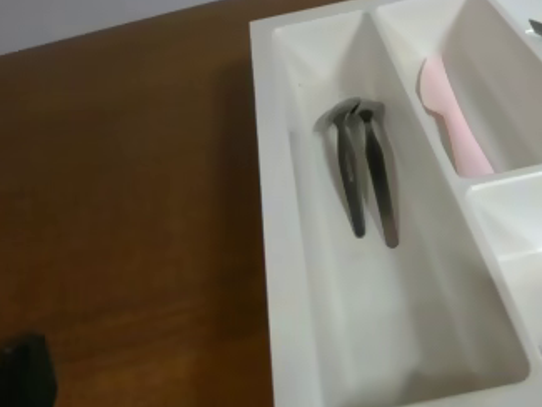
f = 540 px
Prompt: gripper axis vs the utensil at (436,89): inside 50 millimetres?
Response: No.

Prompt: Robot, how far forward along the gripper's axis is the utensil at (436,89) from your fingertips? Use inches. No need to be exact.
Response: ~12 inches.

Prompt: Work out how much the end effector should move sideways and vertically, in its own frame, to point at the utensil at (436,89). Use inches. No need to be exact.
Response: 3 inches right and 2 inches down.

